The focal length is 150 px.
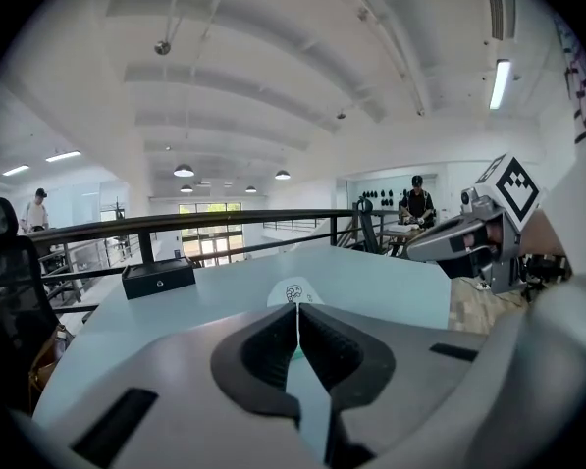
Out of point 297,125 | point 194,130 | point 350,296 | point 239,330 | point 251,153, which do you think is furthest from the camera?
point 251,153

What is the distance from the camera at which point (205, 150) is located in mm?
4266

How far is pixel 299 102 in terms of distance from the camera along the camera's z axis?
3131 mm

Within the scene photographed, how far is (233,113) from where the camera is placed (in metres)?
3.26

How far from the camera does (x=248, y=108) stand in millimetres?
3188

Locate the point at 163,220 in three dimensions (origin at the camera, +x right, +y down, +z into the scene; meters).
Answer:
(-0.618, -0.065, 0.582)

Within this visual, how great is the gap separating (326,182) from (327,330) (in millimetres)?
5970

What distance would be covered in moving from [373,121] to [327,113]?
4.763 feet

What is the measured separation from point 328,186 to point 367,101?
3212 millimetres

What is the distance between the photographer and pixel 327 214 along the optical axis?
1322mm

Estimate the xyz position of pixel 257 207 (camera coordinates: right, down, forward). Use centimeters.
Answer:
(-169.8, -129.1, 696.1)

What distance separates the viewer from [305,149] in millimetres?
5326

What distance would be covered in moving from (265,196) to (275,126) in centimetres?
343.1

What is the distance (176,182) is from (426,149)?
9.01 m

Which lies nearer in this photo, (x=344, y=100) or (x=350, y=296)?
(x=350, y=296)

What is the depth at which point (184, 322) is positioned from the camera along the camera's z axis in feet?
0.93

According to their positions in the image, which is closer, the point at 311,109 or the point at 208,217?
the point at 208,217

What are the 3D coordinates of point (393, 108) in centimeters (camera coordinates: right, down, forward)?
(267.5, -340.9, 276.8)

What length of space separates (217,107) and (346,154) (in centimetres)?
420.7

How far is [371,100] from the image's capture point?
8.882 ft

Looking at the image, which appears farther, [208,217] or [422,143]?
[422,143]

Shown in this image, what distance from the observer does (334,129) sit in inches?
168.33

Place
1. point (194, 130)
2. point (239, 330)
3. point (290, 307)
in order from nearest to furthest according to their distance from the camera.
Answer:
1. point (239, 330)
2. point (290, 307)
3. point (194, 130)
